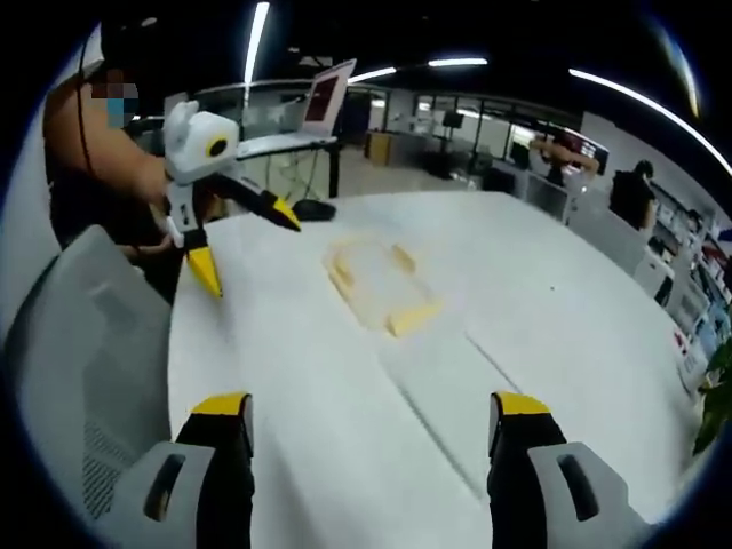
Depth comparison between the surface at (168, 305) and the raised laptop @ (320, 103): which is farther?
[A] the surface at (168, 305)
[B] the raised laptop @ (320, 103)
B
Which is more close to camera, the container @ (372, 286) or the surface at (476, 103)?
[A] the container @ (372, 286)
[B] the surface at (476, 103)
A
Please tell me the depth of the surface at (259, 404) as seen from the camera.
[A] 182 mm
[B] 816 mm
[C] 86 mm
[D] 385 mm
A
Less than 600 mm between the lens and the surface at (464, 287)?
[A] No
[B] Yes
B
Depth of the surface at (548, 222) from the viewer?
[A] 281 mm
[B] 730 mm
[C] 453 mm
B
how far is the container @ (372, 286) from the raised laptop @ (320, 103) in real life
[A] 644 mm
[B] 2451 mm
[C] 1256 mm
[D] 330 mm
A
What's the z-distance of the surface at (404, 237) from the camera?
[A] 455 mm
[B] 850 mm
A
